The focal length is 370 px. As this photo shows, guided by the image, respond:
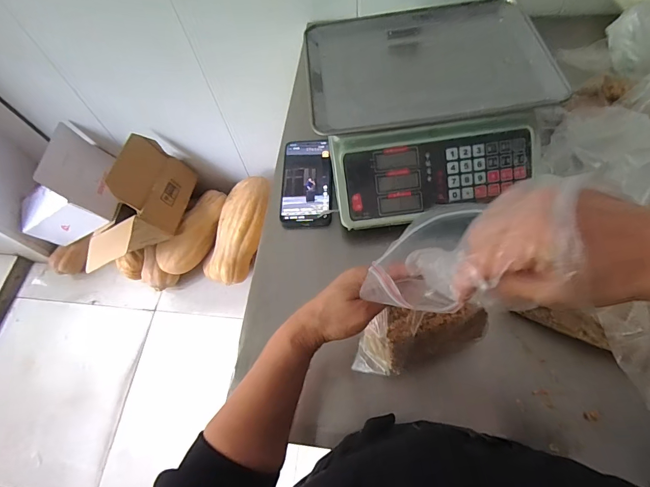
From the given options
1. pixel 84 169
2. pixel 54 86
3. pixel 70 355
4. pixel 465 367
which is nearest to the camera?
pixel 465 367

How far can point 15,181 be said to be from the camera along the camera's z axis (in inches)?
50.33

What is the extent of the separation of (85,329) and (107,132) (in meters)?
0.72

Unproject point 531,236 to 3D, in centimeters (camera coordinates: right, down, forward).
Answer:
(10.3, -0.3, 18.5)

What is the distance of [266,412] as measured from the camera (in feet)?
1.02

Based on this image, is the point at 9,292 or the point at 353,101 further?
the point at 9,292

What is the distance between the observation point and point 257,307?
522mm

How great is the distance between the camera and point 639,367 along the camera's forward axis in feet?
1.10

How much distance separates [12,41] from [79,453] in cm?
120.5

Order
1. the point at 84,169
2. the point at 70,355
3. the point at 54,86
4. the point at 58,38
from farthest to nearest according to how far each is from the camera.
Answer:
the point at 70,355
the point at 84,169
the point at 54,86
the point at 58,38

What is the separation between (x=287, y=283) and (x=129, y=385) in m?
1.04

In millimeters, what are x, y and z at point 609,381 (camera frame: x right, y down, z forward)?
(326, 159, 424)

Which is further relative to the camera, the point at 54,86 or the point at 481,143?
the point at 54,86

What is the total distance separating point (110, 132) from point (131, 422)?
950mm

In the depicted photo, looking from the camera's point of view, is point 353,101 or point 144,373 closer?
point 353,101

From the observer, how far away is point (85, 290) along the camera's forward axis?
1.44m

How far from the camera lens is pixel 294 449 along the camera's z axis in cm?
43.0

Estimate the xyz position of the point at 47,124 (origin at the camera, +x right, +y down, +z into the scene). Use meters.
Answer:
(-0.880, -0.378, 1.172)

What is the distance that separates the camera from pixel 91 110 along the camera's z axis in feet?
3.59

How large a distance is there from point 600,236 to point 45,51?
4.055 feet

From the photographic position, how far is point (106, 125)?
112.8cm

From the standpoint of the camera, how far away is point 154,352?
1331 mm

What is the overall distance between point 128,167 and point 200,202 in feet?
0.80
